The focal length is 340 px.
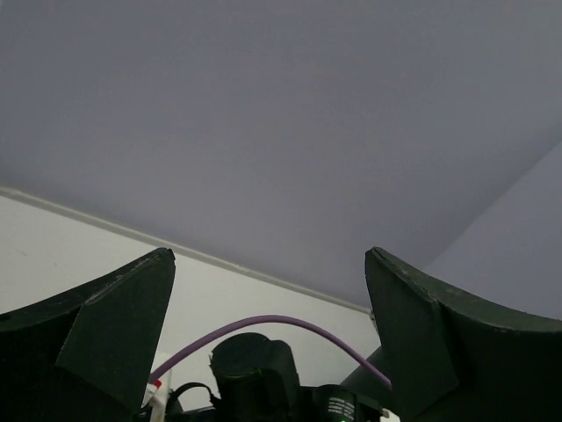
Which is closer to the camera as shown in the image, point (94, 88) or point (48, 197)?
point (94, 88)

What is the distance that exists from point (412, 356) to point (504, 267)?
99.6 cm

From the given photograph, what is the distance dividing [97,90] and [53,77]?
0.073 metres

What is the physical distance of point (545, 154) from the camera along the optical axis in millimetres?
927

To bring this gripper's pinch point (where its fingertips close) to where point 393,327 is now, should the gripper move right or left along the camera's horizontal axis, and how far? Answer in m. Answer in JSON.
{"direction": "right", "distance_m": 0.043}

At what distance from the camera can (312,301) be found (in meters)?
1.030

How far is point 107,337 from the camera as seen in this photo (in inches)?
3.73

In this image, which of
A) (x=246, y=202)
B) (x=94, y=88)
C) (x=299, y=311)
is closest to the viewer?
(x=94, y=88)

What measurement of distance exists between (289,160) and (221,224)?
23.8cm

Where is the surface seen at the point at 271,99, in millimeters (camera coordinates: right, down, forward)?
(-24, -238, 703)

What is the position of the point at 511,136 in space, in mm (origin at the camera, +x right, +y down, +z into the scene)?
(583, -203, 869)

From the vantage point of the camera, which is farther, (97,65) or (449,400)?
(97,65)

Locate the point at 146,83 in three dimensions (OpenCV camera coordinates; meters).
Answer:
(-0.258, -0.249, 0.641)

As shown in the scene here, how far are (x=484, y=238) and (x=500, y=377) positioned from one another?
3.551 feet

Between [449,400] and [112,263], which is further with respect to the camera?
[112,263]

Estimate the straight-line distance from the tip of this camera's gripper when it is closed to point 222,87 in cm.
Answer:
59.6

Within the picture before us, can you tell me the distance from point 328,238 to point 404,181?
0.253m

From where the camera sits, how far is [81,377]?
8.2 centimetres

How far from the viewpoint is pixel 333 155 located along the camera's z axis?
2.648 feet

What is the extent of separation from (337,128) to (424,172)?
28.4 centimetres

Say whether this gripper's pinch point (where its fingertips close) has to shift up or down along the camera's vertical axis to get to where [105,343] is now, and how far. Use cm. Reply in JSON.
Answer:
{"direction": "down", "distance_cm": 1.9}

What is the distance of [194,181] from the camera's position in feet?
2.566

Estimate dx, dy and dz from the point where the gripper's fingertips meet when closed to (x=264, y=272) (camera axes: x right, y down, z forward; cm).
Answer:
(-4.8, 14.8, 84.7)

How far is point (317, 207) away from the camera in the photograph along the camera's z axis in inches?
35.10

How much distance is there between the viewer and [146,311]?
0.396 feet

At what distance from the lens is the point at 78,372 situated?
0.082m

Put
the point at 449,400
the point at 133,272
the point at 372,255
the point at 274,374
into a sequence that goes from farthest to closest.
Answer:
the point at 274,374
the point at 372,255
the point at 133,272
the point at 449,400
